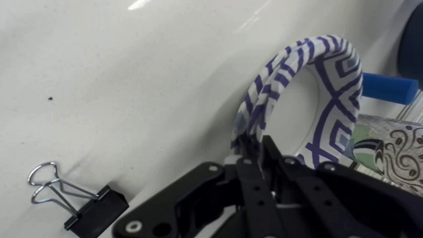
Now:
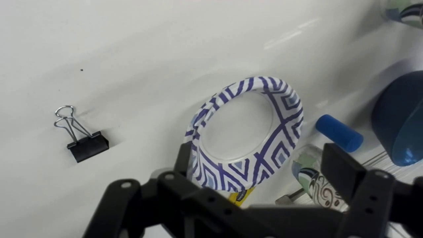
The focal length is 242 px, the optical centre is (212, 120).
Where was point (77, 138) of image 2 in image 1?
[76, 209]
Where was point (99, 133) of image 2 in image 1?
[107, 188]
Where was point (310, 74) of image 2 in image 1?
[338, 26]
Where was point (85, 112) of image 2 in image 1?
[77, 164]
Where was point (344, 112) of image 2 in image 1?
[375, 64]
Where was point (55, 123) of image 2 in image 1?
[33, 198]
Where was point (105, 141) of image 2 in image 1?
[119, 197]
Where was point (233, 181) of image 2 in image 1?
hidden
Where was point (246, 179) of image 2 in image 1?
hidden
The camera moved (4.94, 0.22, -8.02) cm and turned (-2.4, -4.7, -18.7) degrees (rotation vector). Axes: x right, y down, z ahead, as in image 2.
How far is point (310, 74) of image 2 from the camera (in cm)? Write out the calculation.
In image 1: (338, 26)
Lens distortion: small
Corrected for the turn = (338, 26) rotated by (2.4, 4.7, 18.7) degrees = (394, 61)
Shift in x = 394 - 310 = 84 px
Pixels from centre = 394 - 212 = 182 px
Depth = (focal length * move right - pixels from centre * move ahead) / shift = (242 * 4.94 - 182 * (-8.02)) / 84 = (1195.48 - (-1459.64)) / 84 = 2655.12 / 84 = 31.6 cm
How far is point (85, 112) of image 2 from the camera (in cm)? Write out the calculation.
In image 1: (77, 164)
Lens distortion: small
Corrected for the turn = (77, 164) rotated by (2.4, 4.7, 18.7) degrees = (97, 112)
Shift in x = 97 - 85 = 12 px
Pixels from centre = 97 - 212 = -115 px
Depth = (focal length * move right - pixels from centre * move ahead) / shift = (242 * 4.94 - (-115) * (-8.02)) / 12 = (1195.48 - 922.3) / 12 = 273.18 / 12 = 22.8 cm
